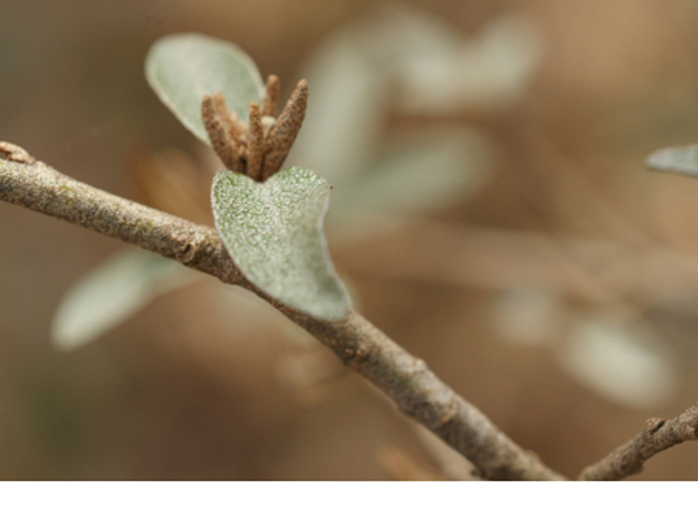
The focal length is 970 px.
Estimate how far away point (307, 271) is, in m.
0.08
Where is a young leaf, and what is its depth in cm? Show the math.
Position in the image: (280, 237)
Edge pixels: (229, 170), (335, 319)
Apparent size = sqrt((335 - 229)**2 + (319 - 170)**2) = 183 px
Real size ~ 1.6 cm
Depth = focal length * real size / apparent size = 970 * 1.6 / 183 = 8.5 cm
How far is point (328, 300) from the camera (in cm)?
8.0
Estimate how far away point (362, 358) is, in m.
0.10
